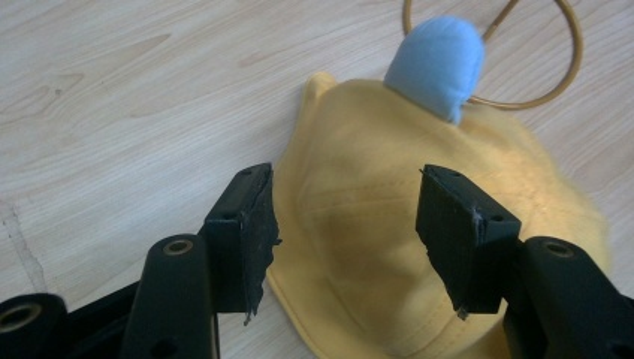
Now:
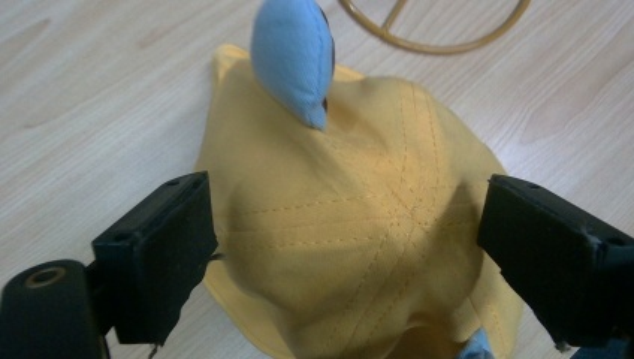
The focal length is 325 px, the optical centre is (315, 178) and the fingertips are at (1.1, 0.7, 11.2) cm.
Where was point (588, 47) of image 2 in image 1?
[625, 121]
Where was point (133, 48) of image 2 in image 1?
[235, 66]
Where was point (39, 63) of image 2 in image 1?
[154, 66]
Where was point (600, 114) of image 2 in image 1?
out of view
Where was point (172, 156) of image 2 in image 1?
[254, 159]
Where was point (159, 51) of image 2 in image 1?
[256, 71]
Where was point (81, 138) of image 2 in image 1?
[177, 132]
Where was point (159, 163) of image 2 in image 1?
[241, 164]
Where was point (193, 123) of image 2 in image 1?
[277, 134]
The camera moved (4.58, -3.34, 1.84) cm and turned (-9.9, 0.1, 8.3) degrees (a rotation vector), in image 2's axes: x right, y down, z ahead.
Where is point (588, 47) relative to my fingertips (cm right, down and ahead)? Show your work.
Same point in image 1: (625, 121)
Lens distortion: small
With the camera's turn undone = (625, 121) rotated by (9.9, -0.1, -8.3) degrees = (626, 13)
Shift in x = 626 − 588 = 38 px
Pixels from centre = 626 − 315 = 311 px
Depth = (focal length × move right − pixels from centre × move ahead) ÷ shift = (325 × 4.58 − 311 × 1.84) ÷ 38 = (1488.5 − 572.24) ÷ 38 = 916.26 ÷ 38 = 24.1 cm
Right of the camera ≈ 20.5 cm
Down from the camera ≈ -9.9 cm
From the fingertips = (right, down, depth) − fingertips = (20.5, -9.9, 24.1) − (1.1, 0.7, 11.2) = (19.4, -10.6, 12.9) cm
Between the fingers? no
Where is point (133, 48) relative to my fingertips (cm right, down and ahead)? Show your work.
Same point in image 1: (235, 66)
Lens distortion: small
With the camera's turn undone = (235, 66) rotated by (9.9, -0.1, -8.3) degrees = (207, 13)
Shift in x = 207 − 133 = 74 px
Pixels from centre = 207 − 315 = -108 px
Depth = (focal length × move right − pixels from centre × move ahead) ÷ shift = (325 × 4.58 − (-108) × 1.84) ÷ 74 = (1488.5 − (-198.72)) ÷ 74 = 1687.22 ÷ 74 = 22.8 cm
Right of the camera ≈ -12.9 cm
Down from the camera ≈ -9.3 cm
From the fingertips = (right, down, depth) − fingertips = (-12.9, -9.3, 22.8) − (1.1, 0.7, 11.2) = (-14.0, -10.0, 11.6) cm
Between the fingers? no
